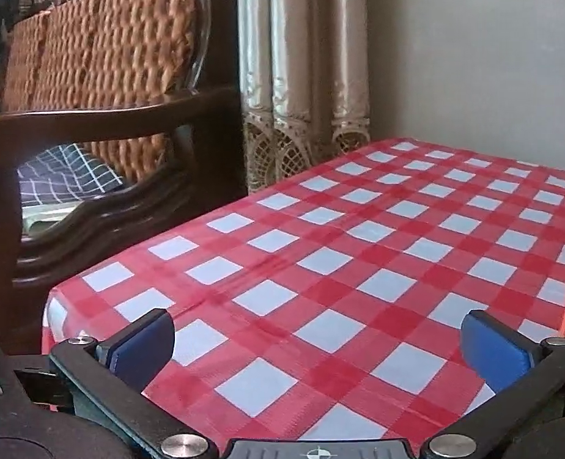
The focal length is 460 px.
Prompt: I want to know how far the point at (449, 7) is from the camera. (in inches) Just the number.
Response: 22.8

Prompt: How far back from the lens is the point at (184, 417) in inches? Just the number.
Response: 8.4

Prompt: Say how much deeper the point at (14, 126) sits than the point at (416, 305). (in inches) Just the number.
Response: 8.7

Prompt: Give an estimate of the distance between the point at (14, 126) and the point at (329, 76). (in inches) Just the number.
Response: 18.3

Prompt: For this image, determine the depth of the point at (329, 76). (in inches) Just the number.
Response: 26.6

